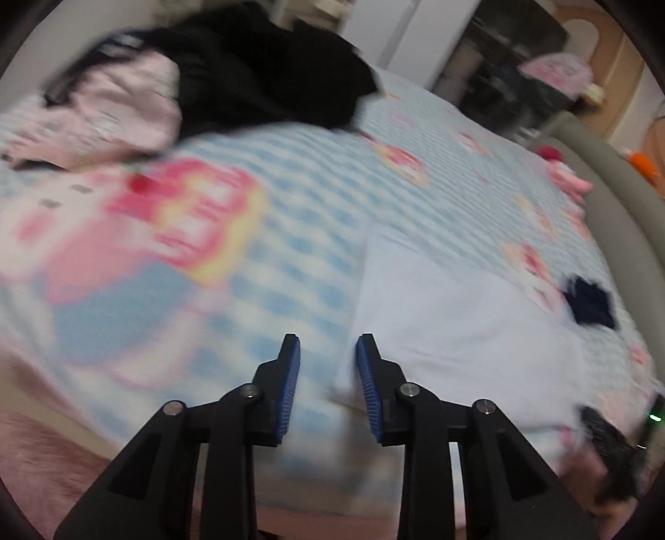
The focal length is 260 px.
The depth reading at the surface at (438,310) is 6.7 inches.
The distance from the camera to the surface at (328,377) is 5.4 inches.
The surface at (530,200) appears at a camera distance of 23.2 inches.
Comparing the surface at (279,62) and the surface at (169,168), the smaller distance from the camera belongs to the surface at (169,168).
